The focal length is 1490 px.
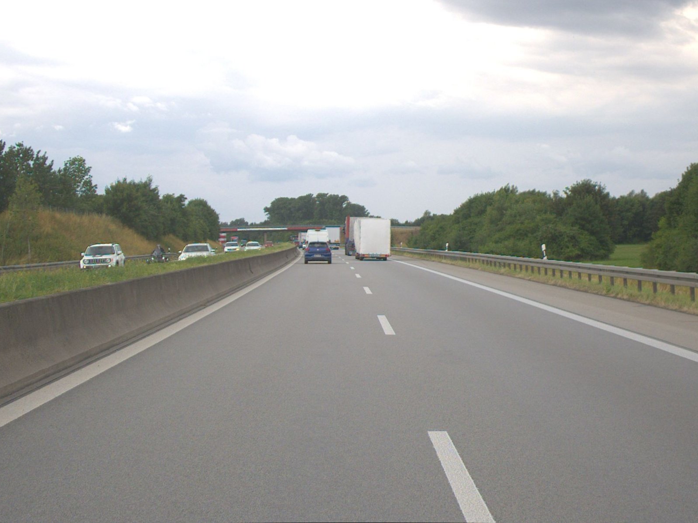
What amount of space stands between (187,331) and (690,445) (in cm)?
1394

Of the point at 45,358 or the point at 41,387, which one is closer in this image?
the point at 41,387

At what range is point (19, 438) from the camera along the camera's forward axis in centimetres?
1124

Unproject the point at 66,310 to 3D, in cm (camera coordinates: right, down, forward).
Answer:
(-336, 58, 1783)

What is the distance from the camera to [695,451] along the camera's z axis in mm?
10518

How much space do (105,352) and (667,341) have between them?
8.02 metres

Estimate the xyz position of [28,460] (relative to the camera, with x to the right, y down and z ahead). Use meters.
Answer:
(-2.16, 1.34, 10.09)

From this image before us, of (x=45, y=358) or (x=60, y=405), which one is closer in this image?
(x=60, y=405)

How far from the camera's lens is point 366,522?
7971 mm

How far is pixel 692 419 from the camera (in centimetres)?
1235

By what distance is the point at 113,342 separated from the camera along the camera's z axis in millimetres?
19806

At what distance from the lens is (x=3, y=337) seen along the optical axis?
1467 centimetres

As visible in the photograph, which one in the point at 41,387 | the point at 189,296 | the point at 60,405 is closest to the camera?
the point at 60,405

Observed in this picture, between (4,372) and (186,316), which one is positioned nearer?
(4,372)

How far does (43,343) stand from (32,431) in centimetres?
467

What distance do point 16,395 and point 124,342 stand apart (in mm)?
6543

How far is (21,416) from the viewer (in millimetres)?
12576

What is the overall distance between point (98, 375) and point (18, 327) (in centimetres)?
129

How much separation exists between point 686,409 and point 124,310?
11.0 m

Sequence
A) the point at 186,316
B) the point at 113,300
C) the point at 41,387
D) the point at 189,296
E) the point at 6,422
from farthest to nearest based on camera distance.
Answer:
the point at 189,296, the point at 186,316, the point at 113,300, the point at 41,387, the point at 6,422

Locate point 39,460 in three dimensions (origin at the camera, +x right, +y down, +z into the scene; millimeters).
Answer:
(-2076, 1328, 10031)

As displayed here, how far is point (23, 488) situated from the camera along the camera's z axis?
29.4ft

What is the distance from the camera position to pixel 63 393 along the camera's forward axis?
47.0 feet
